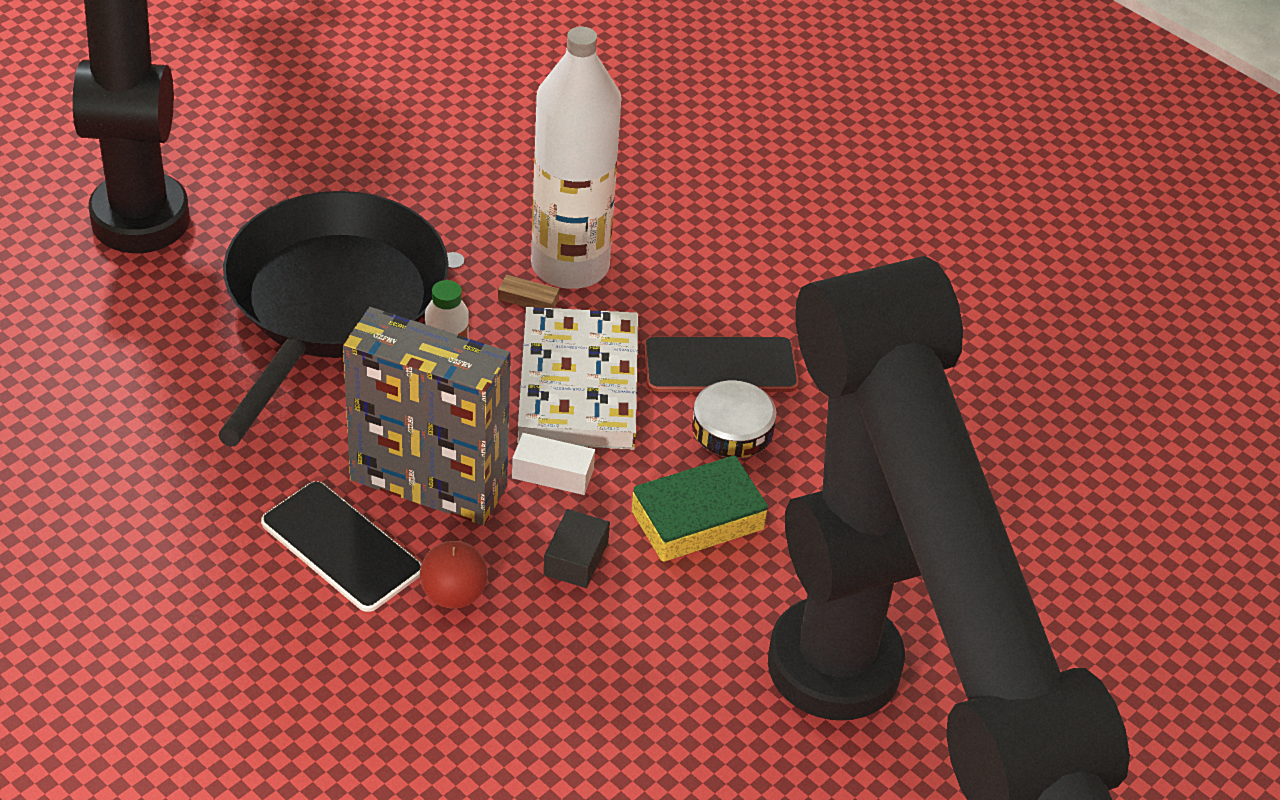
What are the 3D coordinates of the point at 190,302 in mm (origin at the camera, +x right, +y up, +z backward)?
(-484, 105, -2331)

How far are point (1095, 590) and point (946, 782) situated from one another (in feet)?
0.941

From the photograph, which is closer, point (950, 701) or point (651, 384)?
point (950, 701)

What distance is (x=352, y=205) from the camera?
2405 millimetres

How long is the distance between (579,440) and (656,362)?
141mm

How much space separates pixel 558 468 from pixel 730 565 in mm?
197

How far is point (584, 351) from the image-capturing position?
2.280 meters

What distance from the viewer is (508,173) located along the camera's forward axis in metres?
2.509

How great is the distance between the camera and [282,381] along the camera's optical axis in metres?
2.202

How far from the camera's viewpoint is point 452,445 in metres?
2.073

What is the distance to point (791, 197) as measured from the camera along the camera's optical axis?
2.511 meters

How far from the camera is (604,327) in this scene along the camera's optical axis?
2.307m

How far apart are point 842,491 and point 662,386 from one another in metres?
0.472

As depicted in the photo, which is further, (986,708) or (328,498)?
(328,498)

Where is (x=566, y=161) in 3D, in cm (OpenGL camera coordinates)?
(-7.6, 24.8, -225.2)

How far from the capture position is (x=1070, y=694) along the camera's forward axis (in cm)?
164.0
